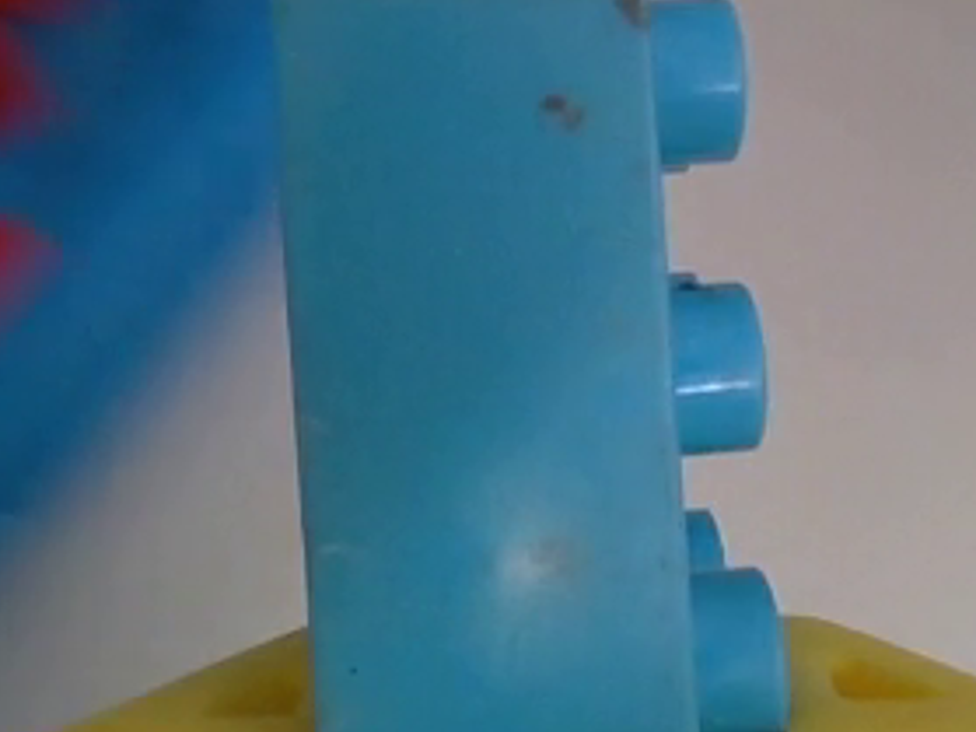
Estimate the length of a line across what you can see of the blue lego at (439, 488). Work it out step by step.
Actual size ≈ 1.9 cm
Endpoints: (302, 498), (675, 473)
Size in pixels = √((675 - 302)² + (498 - 473)²) = 374 px
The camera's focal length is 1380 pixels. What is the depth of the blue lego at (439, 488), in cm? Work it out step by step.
Depth = focal length · actual size / size in pixels = 1380 · 1.9 / 374 = 7.0 cm
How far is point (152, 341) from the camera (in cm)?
22.8
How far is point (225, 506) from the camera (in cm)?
24.8
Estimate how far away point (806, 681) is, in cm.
8.1
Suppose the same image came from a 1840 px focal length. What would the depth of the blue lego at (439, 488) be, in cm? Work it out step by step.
Depth = focal length · actual size / size in pixels = 1840 · 1.9 / 374 = 9.3 cm
